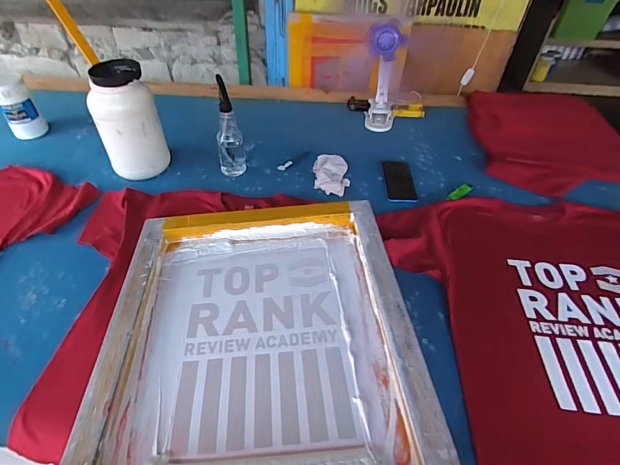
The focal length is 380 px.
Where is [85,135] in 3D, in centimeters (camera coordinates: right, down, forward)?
(-71.0, -30.7, 115.9)

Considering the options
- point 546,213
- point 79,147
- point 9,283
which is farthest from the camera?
point 79,147

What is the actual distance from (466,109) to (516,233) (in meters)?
0.579

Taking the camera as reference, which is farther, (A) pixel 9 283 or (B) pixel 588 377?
(A) pixel 9 283

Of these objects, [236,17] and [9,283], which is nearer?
[9,283]

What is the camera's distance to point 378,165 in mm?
1083

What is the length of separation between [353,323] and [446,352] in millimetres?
200

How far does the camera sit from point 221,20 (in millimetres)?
1437

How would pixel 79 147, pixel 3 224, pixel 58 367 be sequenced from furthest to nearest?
pixel 79 147, pixel 3 224, pixel 58 367

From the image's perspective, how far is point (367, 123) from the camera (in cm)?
125.8

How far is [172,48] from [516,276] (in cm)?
148.9

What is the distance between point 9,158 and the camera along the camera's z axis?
1.087 m

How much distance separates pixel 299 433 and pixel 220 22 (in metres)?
1.469

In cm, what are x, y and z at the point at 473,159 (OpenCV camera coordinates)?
(47.5, -21.2, 111.5)

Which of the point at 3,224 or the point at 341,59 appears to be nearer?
the point at 3,224

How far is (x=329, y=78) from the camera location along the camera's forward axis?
1.477m

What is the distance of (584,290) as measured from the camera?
796mm

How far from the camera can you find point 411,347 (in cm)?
53.5

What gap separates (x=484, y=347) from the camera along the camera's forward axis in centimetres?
71.0

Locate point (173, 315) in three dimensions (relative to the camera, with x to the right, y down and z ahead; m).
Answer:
(-0.231, 0.140, 0.625)

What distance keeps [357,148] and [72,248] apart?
2.635ft

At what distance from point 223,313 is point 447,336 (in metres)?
0.410

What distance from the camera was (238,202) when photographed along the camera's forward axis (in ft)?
3.089
